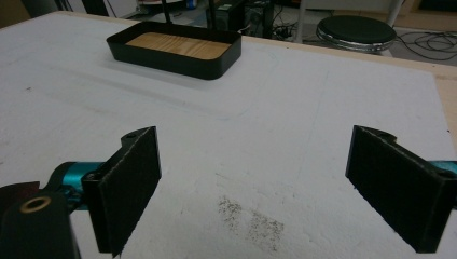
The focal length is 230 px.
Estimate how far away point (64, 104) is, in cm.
28.8
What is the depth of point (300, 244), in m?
0.16
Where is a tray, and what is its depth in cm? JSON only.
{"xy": [195, 59], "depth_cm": 30.1}
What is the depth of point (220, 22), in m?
1.54
